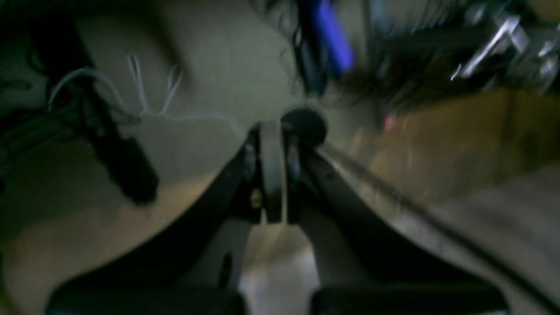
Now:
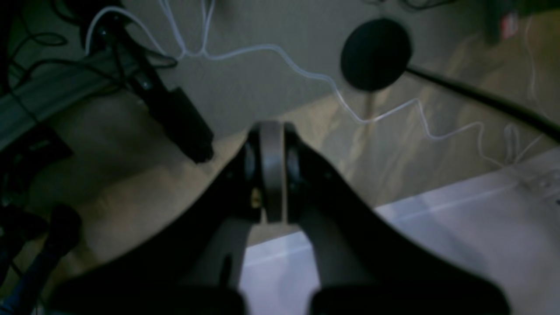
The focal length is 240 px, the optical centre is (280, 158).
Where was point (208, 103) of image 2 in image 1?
[159, 154]
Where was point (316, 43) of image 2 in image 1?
[257, 118]
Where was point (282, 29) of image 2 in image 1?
[232, 104]
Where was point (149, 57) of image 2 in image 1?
[112, 113]
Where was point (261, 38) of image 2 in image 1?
[214, 108]
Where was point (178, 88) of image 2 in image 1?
[132, 138]
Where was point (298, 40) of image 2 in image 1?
[244, 114]
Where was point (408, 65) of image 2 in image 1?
[325, 141]
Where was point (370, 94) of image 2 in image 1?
hidden
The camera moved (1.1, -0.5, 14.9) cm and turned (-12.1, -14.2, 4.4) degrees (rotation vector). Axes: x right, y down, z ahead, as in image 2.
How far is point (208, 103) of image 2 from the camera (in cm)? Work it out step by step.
In image 1: (159, 154)
Lens distortion: small
Corrected for the turn = (159, 154) rotated by (12.1, 14.2, -4.4) degrees = (223, 111)
Parallax in x = 223 - 208 = 15 px
Pixels from centre = 223 - 280 = -57 px
Depth = (focal length * move right - pixels from centre * move ahead) / parallax = (240 * 1.1 - (-57) * 14.9) / 15 = (264 - (-849.3)) / 15 = 1113.3 / 15 = 74.2 cm
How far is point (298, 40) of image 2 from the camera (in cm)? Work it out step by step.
In image 1: (244, 114)
Lens distortion: small
Corrected for the turn = (244, 114) rotated by (12.1, 14.2, -4.4) degrees = (298, 60)
Parallax in y = 60 - 40 = 20 px
Pixels from centre = 60 - 158 = -98 px
Depth = (focal length * move down - pixels from centre * move ahead) / parallax = (240 * (-0.5) - (-98) * 14.9) / 20 = (-120 - (-1460.2)) / 20 = 1340.2 / 20 = 67.0 cm
